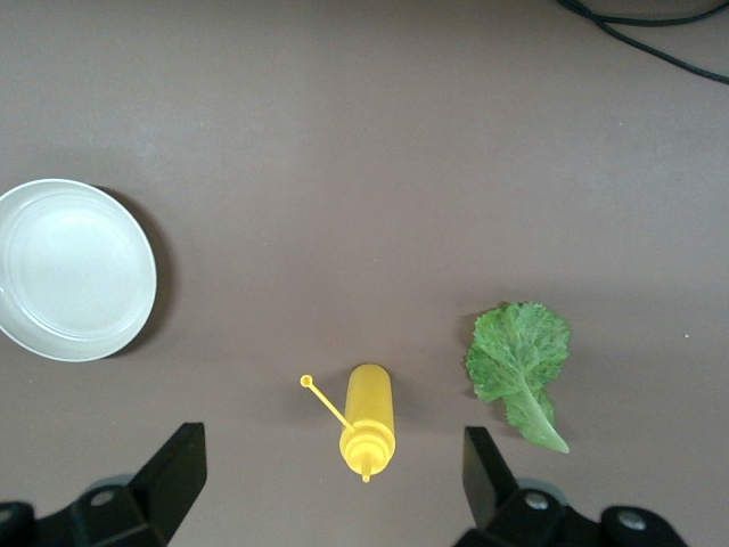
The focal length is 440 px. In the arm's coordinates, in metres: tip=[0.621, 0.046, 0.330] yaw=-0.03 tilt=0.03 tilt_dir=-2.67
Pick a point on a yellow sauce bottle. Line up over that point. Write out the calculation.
Yellow sauce bottle: at (368, 421)
Going straight down, the gripper lands at: (361, 291)
Gap right in the image ≈ 0.008 m
Gap up in the image ≈ -0.091 m
Image right, in the arm's axes = (cos(yaw), sin(yaw)) = (cos(-0.03), sin(-0.03)) = (1.000, -0.030)
Image up, in the arm's axes = (-sin(yaw), cos(yaw)) = (0.030, 1.000)
Move = gap right × image right + gap up × image up = 0.008 × (1.000, -0.030) + (-0.091) × (0.030, 1.000) = (0.005, -0.091) m
Goal = tip + move = (0.621, 0.046) + (0.005, -0.091) = (0.626, -0.045) m
Distance to move = √(0.005² + (-0.091)²) = 0.091 m
Lined up before the move (within 0.02 m)? 0.091 ≥ 0.02, so no
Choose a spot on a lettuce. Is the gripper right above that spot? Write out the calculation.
Lettuce: at (517, 352)
Going straight down, the gripper lands at: (361, 291)
Gap right in the image ≈ 0.170 m
Gap up in the image ≈ -0.067 m
Image right, in the arm's axes = (cos(yaw), sin(yaw)) = (cos(-0.03), sin(-0.03)) = (1.000, -0.030)
Image up, in the arm's axes = (-sin(yaw), cos(yaw)) = (0.030, 1.000)
Move = gap right × image right + gap up × image up = 0.170 × (1.000, -0.030) + (-0.067) × (0.030, 1.000) = (0.168, -0.072) m
Goal = tip + move = (0.621, 0.046) + (0.168, -0.072) = (0.789, -0.026) m
Distance to move = √(0.168² + (-0.072)²) = 0.183 m
Lined up (within 0.02 m)? 0.183 ≥ 0.02, so no
